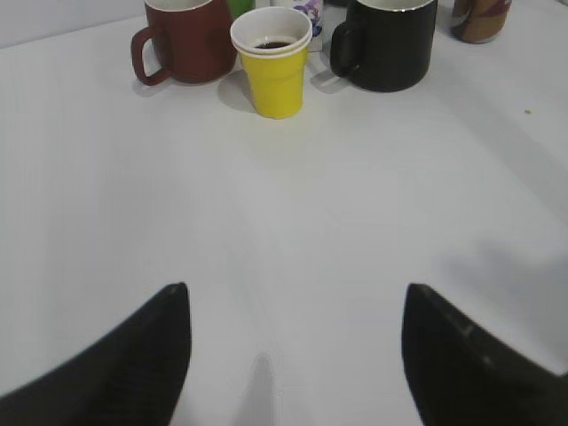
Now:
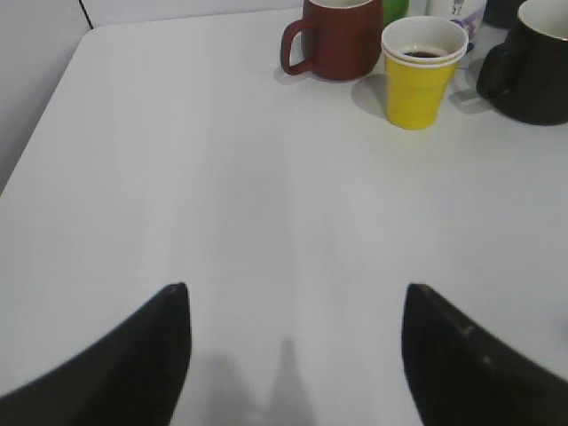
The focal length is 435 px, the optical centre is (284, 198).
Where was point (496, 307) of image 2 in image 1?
[389, 268]
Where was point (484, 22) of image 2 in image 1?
[326, 3]
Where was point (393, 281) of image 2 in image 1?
[295, 270]
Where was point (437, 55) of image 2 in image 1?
[288, 43]
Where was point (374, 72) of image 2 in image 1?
[236, 68]
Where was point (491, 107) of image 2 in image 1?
[348, 84]
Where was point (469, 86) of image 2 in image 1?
[326, 67]
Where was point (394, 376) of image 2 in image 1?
[314, 361]
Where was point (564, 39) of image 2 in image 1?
[394, 10]
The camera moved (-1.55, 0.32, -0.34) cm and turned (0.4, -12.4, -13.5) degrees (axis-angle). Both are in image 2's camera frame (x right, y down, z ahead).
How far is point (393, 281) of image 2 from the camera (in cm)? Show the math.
Same point in image 1: (295, 270)
Lens distortion: small
With the camera's turn undone = (295, 270) rotated by (-0.4, 12.4, 13.5) degrees = (372, 287)
Shift in x = 372 - 393 = -21 px
Pixels from centre = 372 - 284 = 88 px
Depth = (focal length * move right - pixels from centre * move ahead) / shift = (435 * (-1.55) - 88 * (-0.34)) / (-21) = (-674.25 - (-29.92)) / (-21) = -644.33 / (-21) = 30.7 cm
